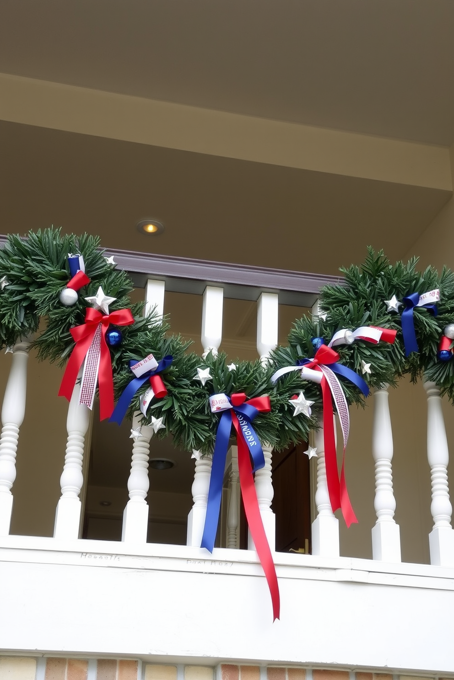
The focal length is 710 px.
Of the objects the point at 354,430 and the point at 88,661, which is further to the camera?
the point at 354,430

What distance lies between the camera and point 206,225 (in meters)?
3.88

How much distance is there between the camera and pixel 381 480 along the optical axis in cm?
168

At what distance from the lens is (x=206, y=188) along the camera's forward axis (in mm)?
3629

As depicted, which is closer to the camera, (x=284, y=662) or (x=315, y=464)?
(x=284, y=662)

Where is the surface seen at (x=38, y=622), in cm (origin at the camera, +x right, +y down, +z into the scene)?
(-37, 55, 139)

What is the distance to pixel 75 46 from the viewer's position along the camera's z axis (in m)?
3.16

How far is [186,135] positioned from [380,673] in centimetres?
263

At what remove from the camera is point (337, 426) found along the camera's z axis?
108 inches

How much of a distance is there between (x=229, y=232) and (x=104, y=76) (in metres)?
1.05

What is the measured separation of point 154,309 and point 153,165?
1984mm

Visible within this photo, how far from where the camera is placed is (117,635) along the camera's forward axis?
1411 mm

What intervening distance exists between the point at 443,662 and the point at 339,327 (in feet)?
2.55

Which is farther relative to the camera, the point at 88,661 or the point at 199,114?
the point at 199,114

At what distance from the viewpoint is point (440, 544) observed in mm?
1646

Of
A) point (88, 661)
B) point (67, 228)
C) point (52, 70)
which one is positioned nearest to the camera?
point (88, 661)

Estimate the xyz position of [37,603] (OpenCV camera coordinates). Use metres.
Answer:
(-0.37, 0.52, 1.40)

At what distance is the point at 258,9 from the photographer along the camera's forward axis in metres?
2.98

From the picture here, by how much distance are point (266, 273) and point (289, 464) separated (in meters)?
2.85

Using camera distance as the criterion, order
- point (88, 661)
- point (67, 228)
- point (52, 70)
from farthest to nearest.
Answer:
1. point (67, 228)
2. point (52, 70)
3. point (88, 661)

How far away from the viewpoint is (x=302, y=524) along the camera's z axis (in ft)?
13.4

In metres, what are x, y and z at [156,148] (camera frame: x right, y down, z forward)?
(-0.34, -0.92, 3.40)

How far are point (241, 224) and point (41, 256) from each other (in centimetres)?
234
